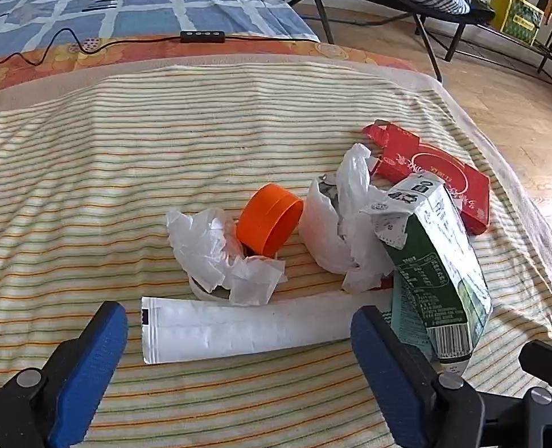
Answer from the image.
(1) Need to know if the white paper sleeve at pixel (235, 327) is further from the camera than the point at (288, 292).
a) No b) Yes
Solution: a
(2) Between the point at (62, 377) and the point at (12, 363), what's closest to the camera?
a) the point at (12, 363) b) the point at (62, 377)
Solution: b
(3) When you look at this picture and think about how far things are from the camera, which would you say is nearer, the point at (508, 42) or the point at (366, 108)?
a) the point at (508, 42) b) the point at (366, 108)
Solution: b
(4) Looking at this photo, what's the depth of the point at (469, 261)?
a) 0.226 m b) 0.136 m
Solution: a
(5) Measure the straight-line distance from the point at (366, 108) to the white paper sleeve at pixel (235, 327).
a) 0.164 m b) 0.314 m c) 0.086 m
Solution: b
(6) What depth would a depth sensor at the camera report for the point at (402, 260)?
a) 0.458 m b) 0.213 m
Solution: b
